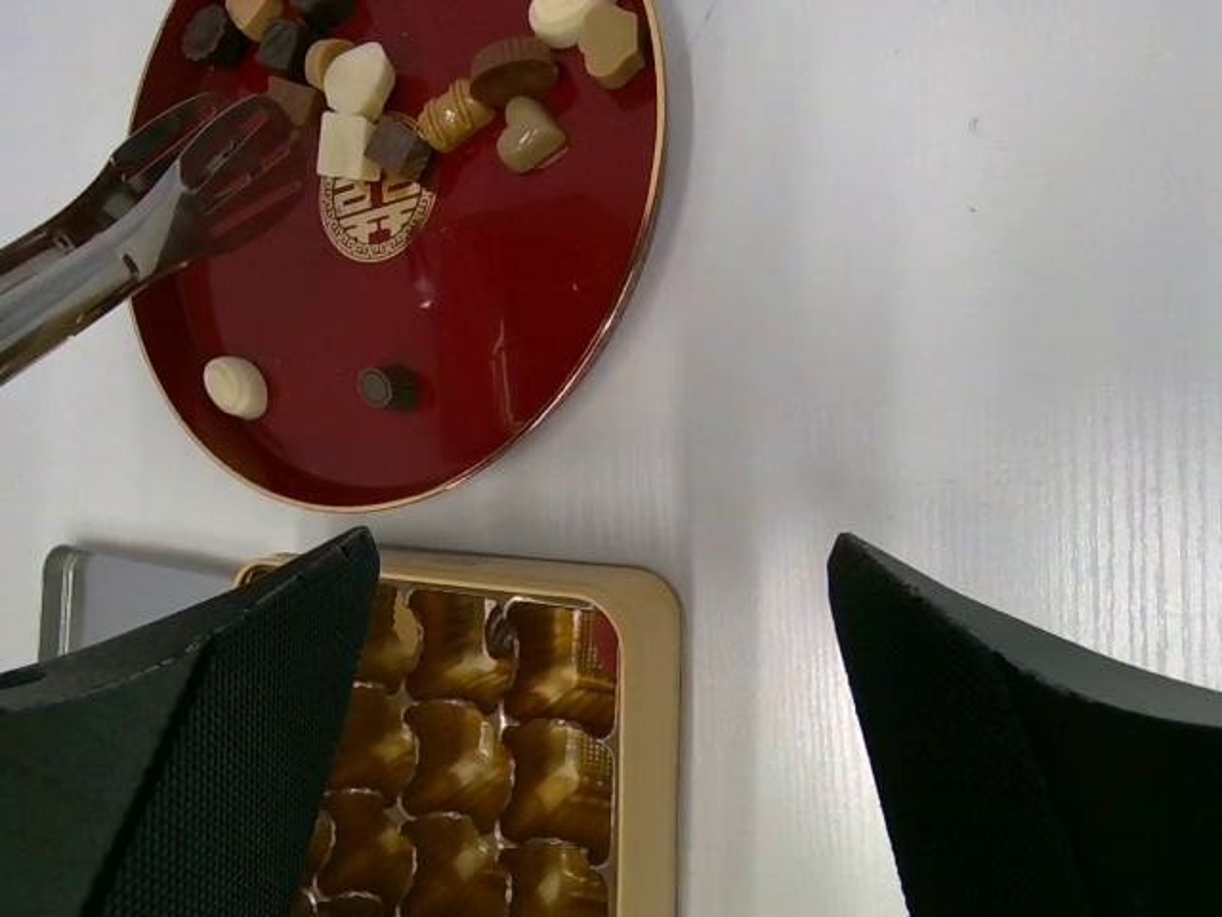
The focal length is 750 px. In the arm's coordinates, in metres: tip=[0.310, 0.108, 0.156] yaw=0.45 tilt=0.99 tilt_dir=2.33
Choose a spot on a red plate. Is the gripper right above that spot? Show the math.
Red plate: pixel (499, 304)
Where the gripper would land: (765, 522)
Error right in the picture: about -0.112 m
Error up in the picture: about 0.091 m
Picture right, in the arm's axes = (cos(yaw), sin(yaw)) = (cos(0.45), sin(0.45)) = (0.900, 0.435)
Picture up, in the arm's axes = (-sin(yaw), cos(yaw)) = (-0.435, 0.900)
Move = error right * picture right + error up * picture up = -0.112 * (0.900, 0.435) + 0.091 * (-0.435, 0.900) = (-0.140, 0.033) m
Goal = tip + move = (0.310, 0.108) + (-0.140, 0.033) = (0.170, 0.141) m
Length of the move = sqrt((-0.140)^2 + 0.033^2) = 0.144 m
Lined up (within 0.02 m)? 0.144 >= 0.02, so no
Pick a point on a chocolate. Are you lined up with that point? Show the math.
Chocolate: pixel (510, 67)
Where the gripper would land: (765, 522)
Error right in the picture: about -0.095 m
Error up in the picture: about 0.180 m
Picture right, in the arm's axes = (cos(yaw), sin(yaw)) = (cos(0.45), sin(0.45)) = (0.900, 0.435)
Picture up, in the arm's axes = (-sin(yaw), cos(yaw)) = (-0.435, 0.900)
Move = error right * picture right + error up * picture up = -0.095 * (0.900, 0.435) + 0.180 * (-0.435, 0.900) = (-0.164, 0.121) m
Goal = tip + move = (0.310, 0.108) + (-0.164, 0.121) = (0.146, 0.229) m
Length of the move = sqrt((-0.164)^2 + 0.121^2) = 0.204 m
Lined up (within 0.02 m)? 0.204 >= 0.02, so no
